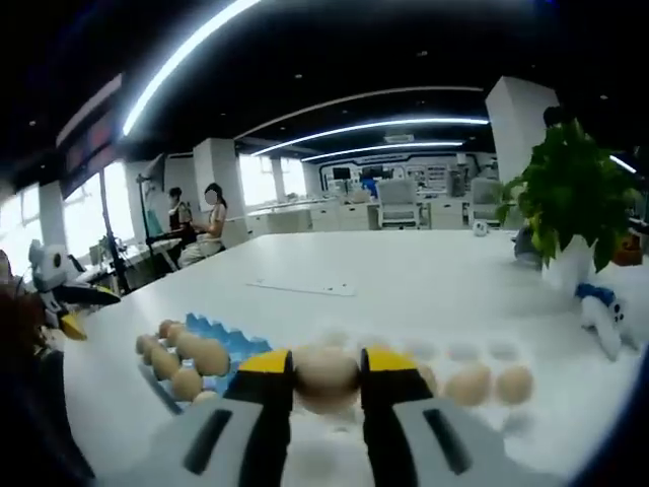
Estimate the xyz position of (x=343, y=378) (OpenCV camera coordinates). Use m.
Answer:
(0.008, 0.062, 0.090)

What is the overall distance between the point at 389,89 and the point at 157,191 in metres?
3.654

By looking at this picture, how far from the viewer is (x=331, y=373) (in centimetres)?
9.1

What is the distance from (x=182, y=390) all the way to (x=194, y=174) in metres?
5.486

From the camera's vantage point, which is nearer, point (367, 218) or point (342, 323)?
point (342, 323)

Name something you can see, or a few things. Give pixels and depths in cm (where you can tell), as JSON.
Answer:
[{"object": "egg", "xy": [326, 378], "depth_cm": 8.9}, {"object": "blue tray", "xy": [240, 342], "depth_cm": 26.0}, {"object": "plant", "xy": [571, 192]}, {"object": "white tray", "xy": [456, 351], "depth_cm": 18.1}]

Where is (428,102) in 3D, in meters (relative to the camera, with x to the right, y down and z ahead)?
(1.994, -2.926, 3.107)

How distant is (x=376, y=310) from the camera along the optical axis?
1.130 feet

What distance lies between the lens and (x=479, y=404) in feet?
0.351

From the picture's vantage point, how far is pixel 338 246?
779 mm

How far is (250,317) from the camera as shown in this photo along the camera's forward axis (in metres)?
0.368

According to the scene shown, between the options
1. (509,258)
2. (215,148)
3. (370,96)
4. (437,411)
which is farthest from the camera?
(215,148)

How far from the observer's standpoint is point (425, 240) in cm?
69.5

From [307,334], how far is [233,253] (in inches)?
27.86

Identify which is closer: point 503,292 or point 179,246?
point 503,292

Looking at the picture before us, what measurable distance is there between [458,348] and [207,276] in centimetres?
70.0

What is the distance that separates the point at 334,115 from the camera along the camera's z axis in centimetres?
390.2

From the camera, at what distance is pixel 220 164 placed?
374.8cm
